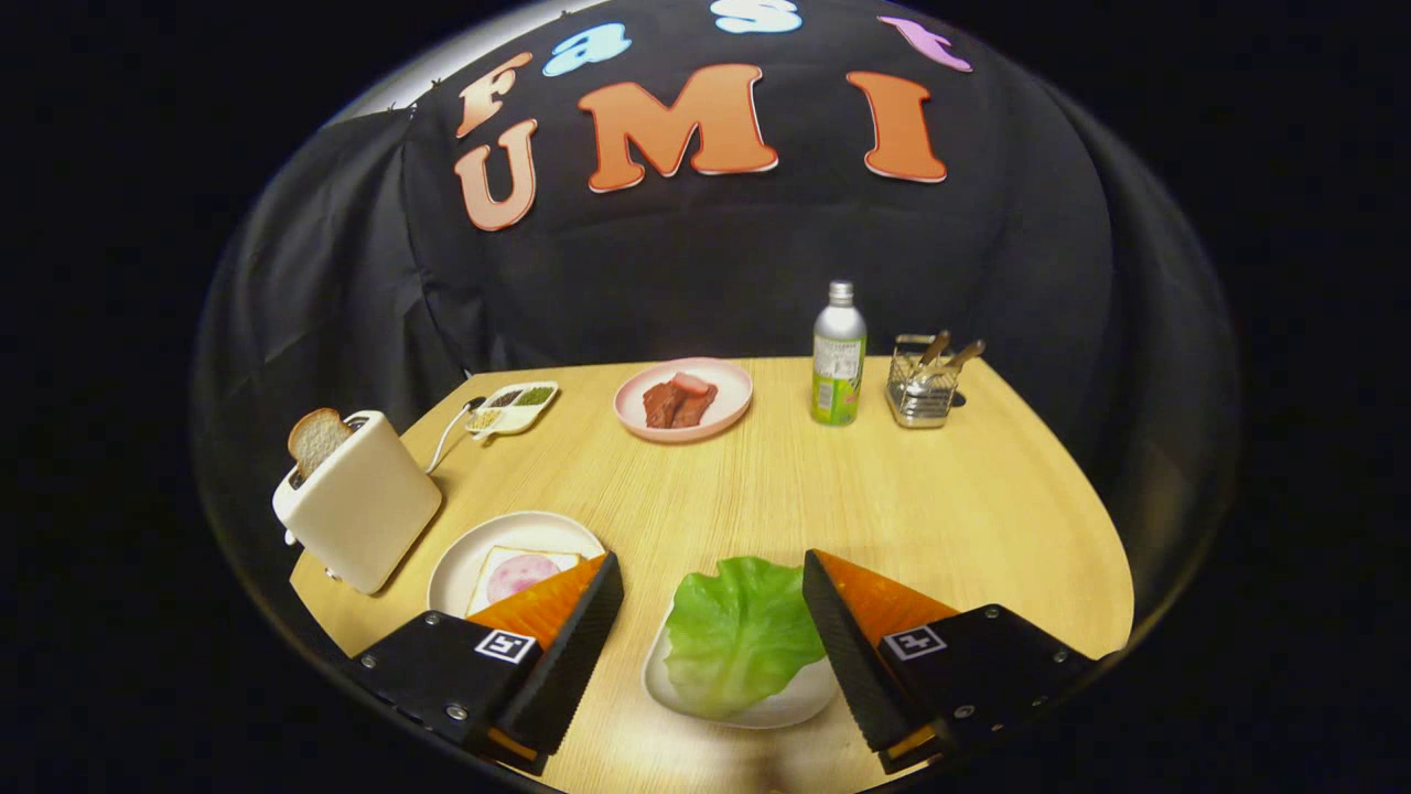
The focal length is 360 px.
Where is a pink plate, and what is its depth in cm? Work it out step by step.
Location: (712, 371)
Endpoints: (614, 399), (751, 399)
Apparent size = 751 - 614 = 137 px
Real size ≈ 20.0 cm
Distance = focal length * real size / apparent size = 360 * 20.0 / 137 = 52.6 cm
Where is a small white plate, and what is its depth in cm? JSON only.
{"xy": [531, 530], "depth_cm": 31.0}
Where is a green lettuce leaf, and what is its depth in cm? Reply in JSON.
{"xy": [742, 630], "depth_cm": 20.3}
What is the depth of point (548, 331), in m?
0.844
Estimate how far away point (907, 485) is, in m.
0.320
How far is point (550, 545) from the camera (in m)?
0.298
